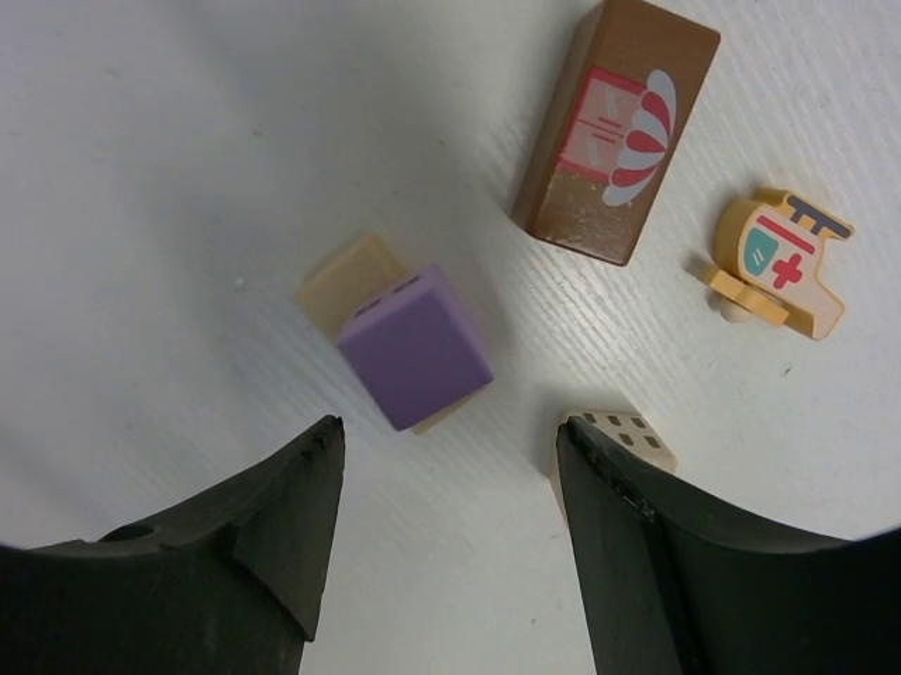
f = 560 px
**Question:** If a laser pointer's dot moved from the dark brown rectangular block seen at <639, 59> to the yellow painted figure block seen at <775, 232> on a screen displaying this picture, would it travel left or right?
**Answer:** right

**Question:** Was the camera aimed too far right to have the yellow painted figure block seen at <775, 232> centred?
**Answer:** no

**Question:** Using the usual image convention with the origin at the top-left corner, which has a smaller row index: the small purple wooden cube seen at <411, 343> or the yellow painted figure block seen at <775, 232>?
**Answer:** the yellow painted figure block

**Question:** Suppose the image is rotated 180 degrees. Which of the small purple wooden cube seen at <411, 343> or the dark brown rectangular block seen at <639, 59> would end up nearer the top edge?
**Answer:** the small purple wooden cube

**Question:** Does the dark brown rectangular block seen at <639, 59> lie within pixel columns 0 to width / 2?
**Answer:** no

